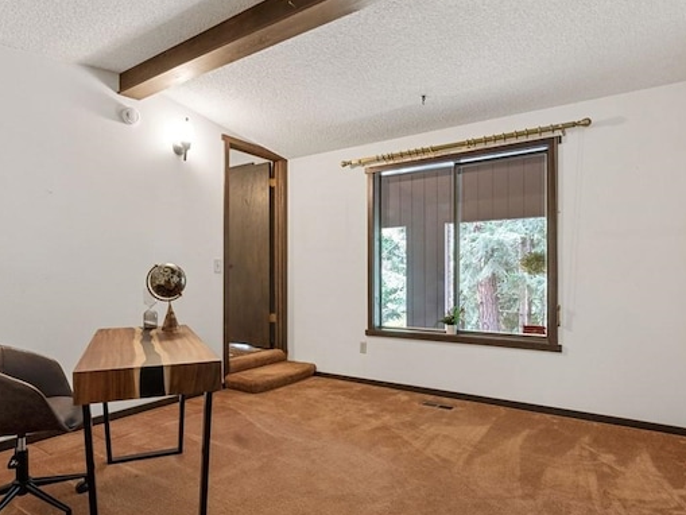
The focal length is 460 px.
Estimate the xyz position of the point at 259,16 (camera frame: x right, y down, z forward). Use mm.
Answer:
(-489, -1385, 2719)

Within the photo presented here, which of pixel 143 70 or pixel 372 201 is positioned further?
pixel 372 201

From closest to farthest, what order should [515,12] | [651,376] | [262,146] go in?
[515,12]
[651,376]
[262,146]

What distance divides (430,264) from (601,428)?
1862mm

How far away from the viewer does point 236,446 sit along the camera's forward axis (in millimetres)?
2817

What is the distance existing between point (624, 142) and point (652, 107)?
10.4 inches

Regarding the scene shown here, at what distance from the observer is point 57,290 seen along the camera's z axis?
3.10m

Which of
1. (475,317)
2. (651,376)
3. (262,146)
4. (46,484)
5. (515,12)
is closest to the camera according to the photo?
(46,484)

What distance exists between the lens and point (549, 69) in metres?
3.22

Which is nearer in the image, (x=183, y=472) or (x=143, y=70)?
(x=183, y=472)

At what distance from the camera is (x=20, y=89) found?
296 cm

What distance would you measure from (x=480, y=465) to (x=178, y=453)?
1.79 m

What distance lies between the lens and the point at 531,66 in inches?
126

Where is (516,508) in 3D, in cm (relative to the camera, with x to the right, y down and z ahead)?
(80, 117, 212)

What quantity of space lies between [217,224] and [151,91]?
4.36 ft

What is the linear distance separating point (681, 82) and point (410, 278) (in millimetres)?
2433

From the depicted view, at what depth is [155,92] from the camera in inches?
140

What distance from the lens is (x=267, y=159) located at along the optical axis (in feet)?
16.9

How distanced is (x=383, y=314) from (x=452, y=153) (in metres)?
1.66

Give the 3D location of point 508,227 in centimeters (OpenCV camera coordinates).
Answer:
(138, -25, 398)

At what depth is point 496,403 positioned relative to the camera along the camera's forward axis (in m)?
3.85

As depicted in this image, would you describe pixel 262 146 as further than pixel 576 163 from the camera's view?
Yes

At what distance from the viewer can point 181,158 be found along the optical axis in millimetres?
4084
